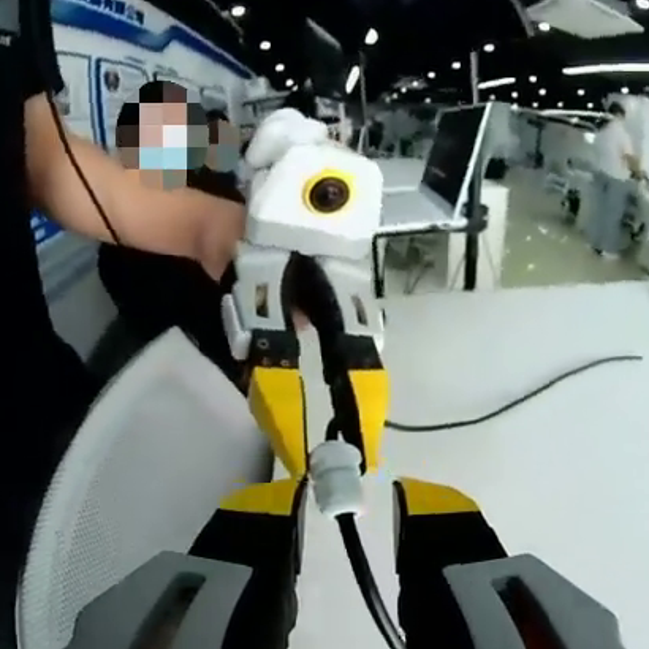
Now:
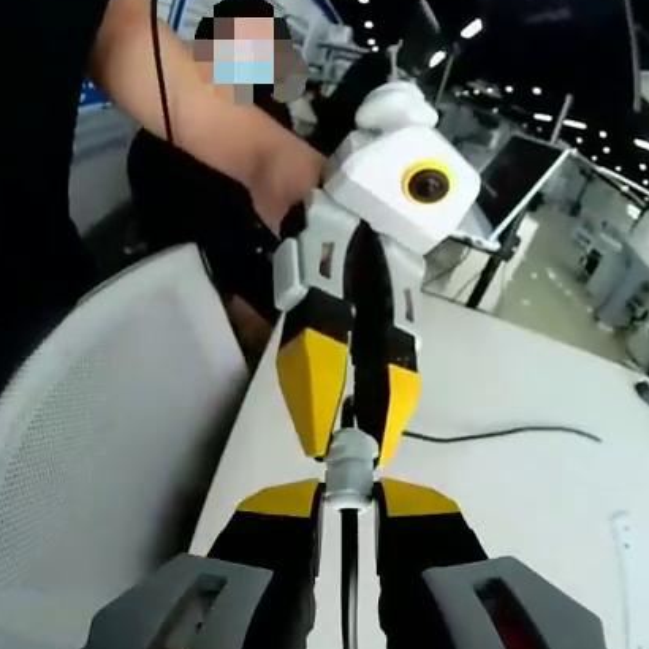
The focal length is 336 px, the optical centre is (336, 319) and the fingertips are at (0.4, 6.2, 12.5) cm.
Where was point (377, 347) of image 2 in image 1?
[338, 360]
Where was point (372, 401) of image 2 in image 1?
[347, 411]
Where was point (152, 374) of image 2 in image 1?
[178, 453]
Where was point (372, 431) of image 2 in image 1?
[354, 439]
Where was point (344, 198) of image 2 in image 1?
[263, 238]
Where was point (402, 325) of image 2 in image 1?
[355, 330]
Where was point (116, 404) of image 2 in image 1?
[151, 489]
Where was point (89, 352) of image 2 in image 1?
[112, 449]
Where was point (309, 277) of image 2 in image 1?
[249, 322]
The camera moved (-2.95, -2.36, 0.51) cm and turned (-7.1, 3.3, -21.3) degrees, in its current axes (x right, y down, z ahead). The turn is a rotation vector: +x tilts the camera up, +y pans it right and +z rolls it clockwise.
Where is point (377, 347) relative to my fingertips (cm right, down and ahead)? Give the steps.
In image 1: (338, 360)
Lens distortion: small
With the camera's turn undone = (338, 360) rotated by (7.1, -3.3, 21.3) degrees = (312, 314)
Shift in x = 312 - 377 = -65 px
Pixels from centre = 312 - 336 = -24 px
Depth = (focal length × move right - pixels from centre × move ahead) / shift = (336 × (-2.95) - (-24) × 0.51) / (-65) = (-991.2 - (-12.24)) / (-65) = -978.96 / (-65) = 15.1 cm
Right of the camera = (x - centre x) × depth / focal length = (377 - 336) × 15.1 / 336 = 1.8 cm
Down from the camera = (y - centre y) × depth / focal length = (347 - 319) × 15.1 / 336 = 1.3 cm
Offset = (right, down, depth) - fingertips = (1.8, 1.3, 15.1) - (0.4, 6.2, 12.5) = (1.4, -4.9, 2.6) cm
Between the fingers? no
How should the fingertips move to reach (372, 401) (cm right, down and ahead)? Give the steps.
In image 1: (347, 411)
Lens distortion: small
With the camera's turn undone = (347, 411) rotated by (7.1, -3.3, 21.3) degrees = (302, 363)
Shift in x = 302 - 372 = -70 px
Pixels from centre = 302 - 336 = -34 px
Depth = (focal length × move right - pixels from centre × move ahead) / shift = (336 × (-2.95) - (-34) × 0.51) / (-70) = (-991.2 - (-17.34)) / (-70) = -973.86 / (-70) = 13.9 cm
Right of the camera = (x - centre x) × depth / focal length = (372 - 336) × 13.9 / 336 = 1.5 cm
Down from the camera = (y - centre y) × depth / focal length = (401 - 319) × 13.9 / 336 = 3.4 cm
Offset = (right, down, depth) - fingertips = (1.5, 3.4, 13.9) - (0.4, 6.2, 12.5) = (1.1, -2.8, 1.4) cm
Between the fingers? no
